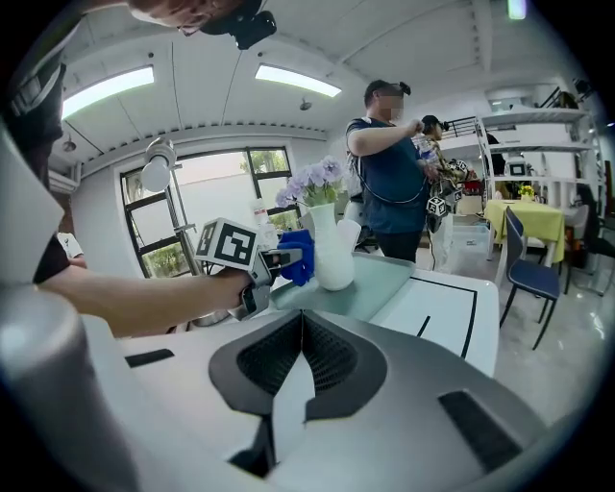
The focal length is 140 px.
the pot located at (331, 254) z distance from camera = 325 millimetres
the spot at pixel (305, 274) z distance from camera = 336 millimetres
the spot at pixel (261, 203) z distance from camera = 2454 millimetres
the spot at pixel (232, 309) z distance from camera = 229 millimetres
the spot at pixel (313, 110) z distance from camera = 2335 millimetres
